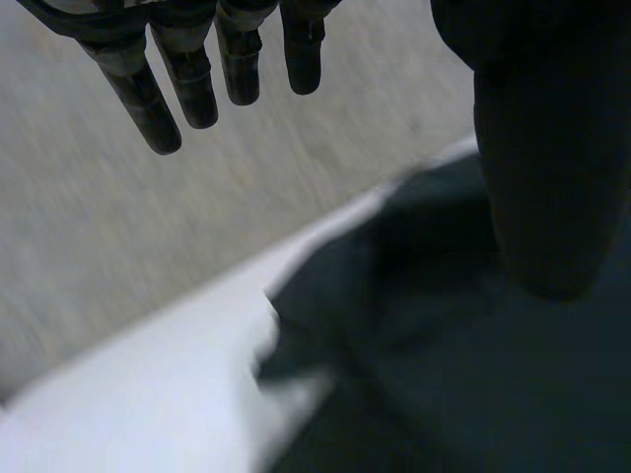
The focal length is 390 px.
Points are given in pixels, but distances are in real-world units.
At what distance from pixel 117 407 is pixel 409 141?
1.960 feet

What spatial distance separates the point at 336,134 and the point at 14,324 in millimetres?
562

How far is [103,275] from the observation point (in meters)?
0.574

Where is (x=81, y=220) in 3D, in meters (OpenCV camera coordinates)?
(-0.335, -0.028, 0.548)

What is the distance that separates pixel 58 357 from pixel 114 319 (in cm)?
9.6

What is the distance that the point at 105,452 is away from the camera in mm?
370

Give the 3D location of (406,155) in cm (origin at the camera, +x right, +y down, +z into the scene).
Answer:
(16.4, -15.3, 70.1)

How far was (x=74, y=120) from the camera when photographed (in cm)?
51.8

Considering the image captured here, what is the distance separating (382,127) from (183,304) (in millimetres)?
443

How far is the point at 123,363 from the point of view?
51.3 centimetres

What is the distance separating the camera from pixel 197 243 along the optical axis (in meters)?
0.610

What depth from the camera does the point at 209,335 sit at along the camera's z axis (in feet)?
1.590

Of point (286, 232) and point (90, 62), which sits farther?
point (286, 232)

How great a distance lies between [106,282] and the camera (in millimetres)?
578

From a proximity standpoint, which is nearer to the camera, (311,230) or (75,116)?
(75,116)

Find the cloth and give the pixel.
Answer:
(444, 326)

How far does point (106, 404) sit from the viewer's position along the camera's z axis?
44.2 cm
